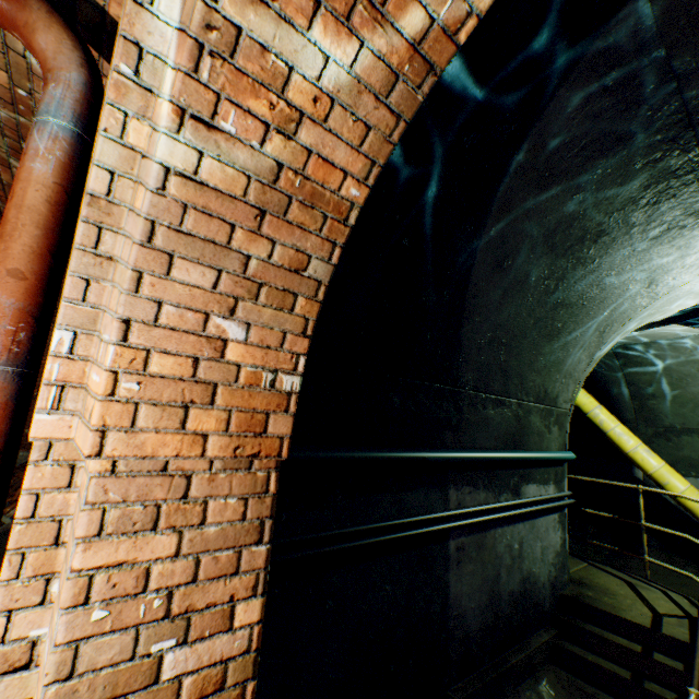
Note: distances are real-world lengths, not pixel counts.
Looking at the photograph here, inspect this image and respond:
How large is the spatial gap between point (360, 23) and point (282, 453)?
4.85ft

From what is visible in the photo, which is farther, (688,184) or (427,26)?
(688,184)

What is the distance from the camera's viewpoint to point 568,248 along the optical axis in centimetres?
309

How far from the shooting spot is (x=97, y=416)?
3.53ft

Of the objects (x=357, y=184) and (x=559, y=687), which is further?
(x=559, y=687)

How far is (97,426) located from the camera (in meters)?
1.08

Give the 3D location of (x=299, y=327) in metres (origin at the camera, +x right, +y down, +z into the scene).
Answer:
(-0.21, -0.09, 1.46)

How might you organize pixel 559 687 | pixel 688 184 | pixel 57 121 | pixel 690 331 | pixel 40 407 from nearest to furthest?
1. pixel 40 407
2. pixel 57 121
3. pixel 688 184
4. pixel 559 687
5. pixel 690 331

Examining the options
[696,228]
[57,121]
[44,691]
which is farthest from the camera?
[696,228]

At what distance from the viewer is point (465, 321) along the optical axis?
3.08 metres

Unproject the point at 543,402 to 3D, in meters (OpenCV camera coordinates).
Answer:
(2.41, 0.66, 4.34)

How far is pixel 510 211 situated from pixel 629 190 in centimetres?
100

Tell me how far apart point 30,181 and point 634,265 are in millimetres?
4717

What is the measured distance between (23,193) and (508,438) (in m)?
4.24

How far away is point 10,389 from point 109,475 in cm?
53

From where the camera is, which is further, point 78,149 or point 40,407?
point 78,149

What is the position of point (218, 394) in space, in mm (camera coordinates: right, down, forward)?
(-485, 168, 1299)

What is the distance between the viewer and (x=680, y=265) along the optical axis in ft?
12.3

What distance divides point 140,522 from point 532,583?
4.44m

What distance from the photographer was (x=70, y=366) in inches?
49.6

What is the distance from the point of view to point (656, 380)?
288 inches

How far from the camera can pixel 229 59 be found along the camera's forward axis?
0.97 m

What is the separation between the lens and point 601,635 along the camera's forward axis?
373 cm
